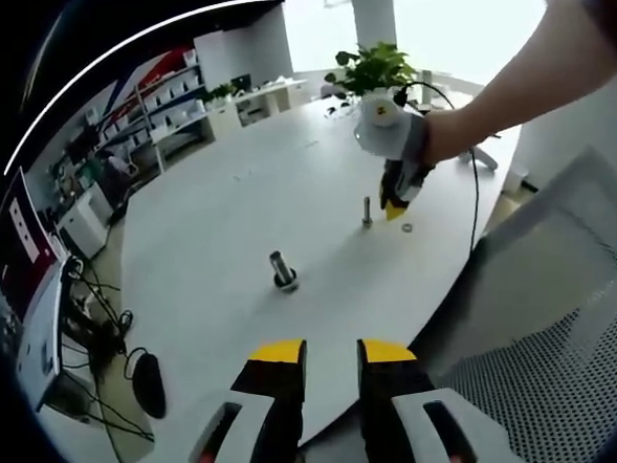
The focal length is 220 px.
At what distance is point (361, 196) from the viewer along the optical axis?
17.74 inches

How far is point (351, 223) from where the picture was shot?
1.308 ft

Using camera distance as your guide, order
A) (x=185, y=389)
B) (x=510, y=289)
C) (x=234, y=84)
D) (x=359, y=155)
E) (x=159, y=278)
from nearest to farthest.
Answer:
(x=510, y=289), (x=185, y=389), (x=159, y=278), (x=359, y=155), (x=234, y=84)

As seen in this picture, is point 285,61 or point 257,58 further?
point 257,58

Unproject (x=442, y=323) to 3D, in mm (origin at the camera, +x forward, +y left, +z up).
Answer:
(241, -179, -123)

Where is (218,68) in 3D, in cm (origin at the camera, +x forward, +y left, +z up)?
(367.0, 209.1, 363.2)

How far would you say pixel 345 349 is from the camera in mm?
245

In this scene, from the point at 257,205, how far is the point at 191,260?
192 millimetres

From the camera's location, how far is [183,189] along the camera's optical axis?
2.244 ft

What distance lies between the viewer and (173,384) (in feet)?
0.764

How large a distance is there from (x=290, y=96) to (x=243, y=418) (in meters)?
3.257

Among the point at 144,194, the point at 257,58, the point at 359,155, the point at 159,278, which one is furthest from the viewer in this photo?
the point at 257,58

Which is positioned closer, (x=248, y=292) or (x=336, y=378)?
(x=336, y=378)

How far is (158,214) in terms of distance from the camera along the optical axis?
605 millimetres

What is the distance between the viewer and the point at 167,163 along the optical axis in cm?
368.9

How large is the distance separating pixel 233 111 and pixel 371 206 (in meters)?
2.757

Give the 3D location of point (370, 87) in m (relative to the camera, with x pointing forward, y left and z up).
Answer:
(0.782, -0.249, 0.623)

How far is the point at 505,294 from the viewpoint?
20.5 cm

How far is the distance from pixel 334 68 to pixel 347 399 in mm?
3926

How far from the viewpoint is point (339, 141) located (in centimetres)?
68.5

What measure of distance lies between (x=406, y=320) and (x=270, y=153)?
649mm

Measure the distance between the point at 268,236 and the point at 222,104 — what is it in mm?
3029

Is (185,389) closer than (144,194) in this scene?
Yes
